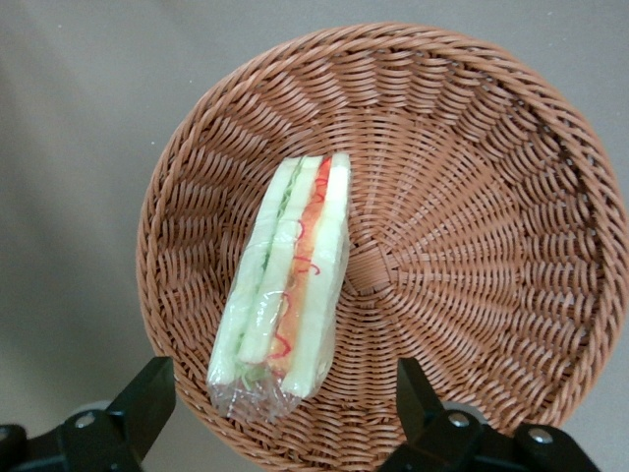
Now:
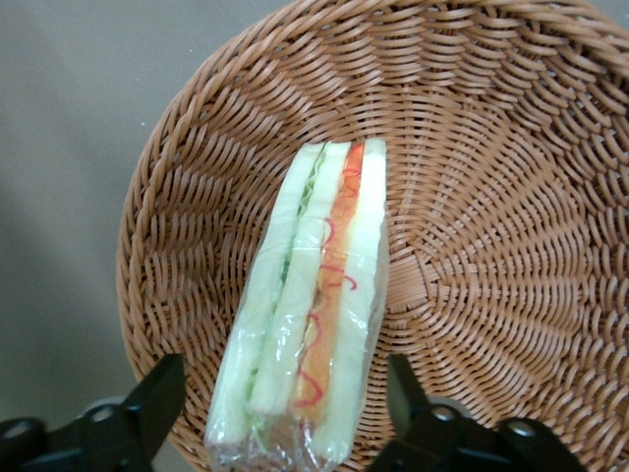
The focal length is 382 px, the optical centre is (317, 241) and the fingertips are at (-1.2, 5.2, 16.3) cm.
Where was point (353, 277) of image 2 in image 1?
[317, 265]
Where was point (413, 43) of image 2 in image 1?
[368, 76]
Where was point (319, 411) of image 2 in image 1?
[288, 360]
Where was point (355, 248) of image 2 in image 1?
[319, 242]
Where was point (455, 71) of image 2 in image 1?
[406, 96]
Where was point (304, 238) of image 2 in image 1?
[280, 236]
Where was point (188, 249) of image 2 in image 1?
[193, 246]
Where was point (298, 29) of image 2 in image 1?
[274, 71]
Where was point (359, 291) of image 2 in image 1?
[321, 275]
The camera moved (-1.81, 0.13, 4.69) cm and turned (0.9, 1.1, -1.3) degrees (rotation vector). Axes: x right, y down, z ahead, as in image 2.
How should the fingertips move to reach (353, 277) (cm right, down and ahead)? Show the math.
In image 1: (317, 265)
Lens distortion: small
Corrected for the turn = (317, 265) rotated by (-0.9, -1.1, 1.3) degrees = (309, 271)
Disparity in x = 309 − 353 = -44 px
Pixels from centre = 309 − 317 = -8 px
Depth = (focal length × move right − pixels from centre × move ahead) / disparity = (382 × (-1.81) − (-8) × 4.69) / (-44) = (-691.42 − (-37.52)) / (-44) = -653.9 / (-44) = 14.9 cm
Right of the camera = (x − centre x) × depth / focal length = (353 − 317) × 14.9 / 382 = 1.4 cm
Down from the camera = (y − centre y) × depth / focal length = (277 − 241) × 14.9 / 382 = 1.4 cm
From the fingertips = (right, down, depth) − fingertips = (1.4, 1.4, 14.9) − (-1.2, 5.2, 16.3) = (2.6, -3.8, -1.4) cm
Between the fingers? no
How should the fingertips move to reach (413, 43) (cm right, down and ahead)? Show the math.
In image 1: (368, 76)
Lens distortion: small
Corrected for the turn = (368, 76) rotated by (-0.9, -1.1, 1.3) degrees = (364, 85)
Disparity in x = 364 − 413 = -49 px
Pixels from centre = 364 − 317 = 47 px
Depth = (focal length × move right − pixels from centre × move ahead) / disparity = (382 × (-1.81) − 47 × 4.69) / (-49) = (-691.42 − 220.43) / (-49) = -911.85 / (-49) = 18.6 cm
Right of the camera = (x − centre x) × depth / focal length = (413 − 317) × 18.6 / 382 = 4.7 cm
Down from the camera = (y − centre y) × depth / focal length = (43 − 241) × 18.6 / 382 = -9.6 cm
From the fingertips = (right, down, depth) − fingertips = (4.7, -9.6, 18.6) − (-1.2, 5.2, 16.3) = (5.9, -14.8, 2.3) cm
Between the fingers? no
